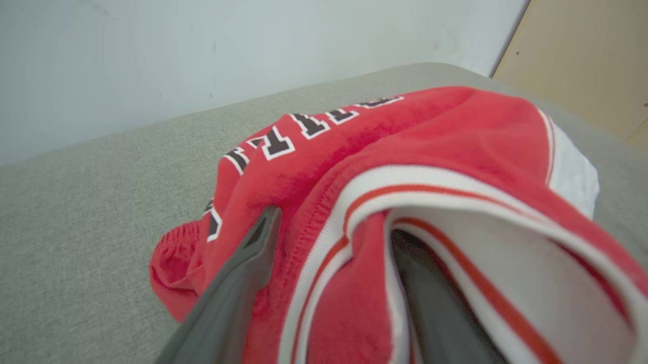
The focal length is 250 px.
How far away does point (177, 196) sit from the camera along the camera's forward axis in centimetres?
17.4

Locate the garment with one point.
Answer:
(405,131)

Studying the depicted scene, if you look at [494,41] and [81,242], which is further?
[494,41]

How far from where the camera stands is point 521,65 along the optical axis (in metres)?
1.050

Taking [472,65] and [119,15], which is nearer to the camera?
[119,15]

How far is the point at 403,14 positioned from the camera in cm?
65.9

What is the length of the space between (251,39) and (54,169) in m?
0.397

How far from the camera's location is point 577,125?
296 mm

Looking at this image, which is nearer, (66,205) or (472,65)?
(66,205)

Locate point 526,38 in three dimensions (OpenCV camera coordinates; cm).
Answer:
(85.0, -56.9, 99.3)

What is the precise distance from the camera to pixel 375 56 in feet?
2.280

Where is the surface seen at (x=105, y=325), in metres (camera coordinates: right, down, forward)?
(-0.104, 0.073, 0.115)

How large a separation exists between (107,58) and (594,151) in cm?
66.1

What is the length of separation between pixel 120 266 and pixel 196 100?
1.427 ft

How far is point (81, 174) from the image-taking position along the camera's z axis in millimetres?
192

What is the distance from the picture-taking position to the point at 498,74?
1.127 metres

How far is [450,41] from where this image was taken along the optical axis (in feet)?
2.765

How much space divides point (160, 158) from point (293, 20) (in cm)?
43.4
